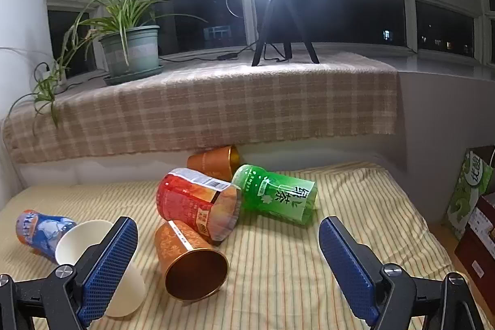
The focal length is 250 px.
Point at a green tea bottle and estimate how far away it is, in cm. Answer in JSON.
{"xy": [274, 195], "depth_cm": 32.9}
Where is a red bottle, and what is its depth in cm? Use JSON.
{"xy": [197, 201], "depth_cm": 30.0}
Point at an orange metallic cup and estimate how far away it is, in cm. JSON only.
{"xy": [190, 264], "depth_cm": 27.2}
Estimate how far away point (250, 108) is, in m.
0.425
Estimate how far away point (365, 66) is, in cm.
39.1
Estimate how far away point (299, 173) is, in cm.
43.9
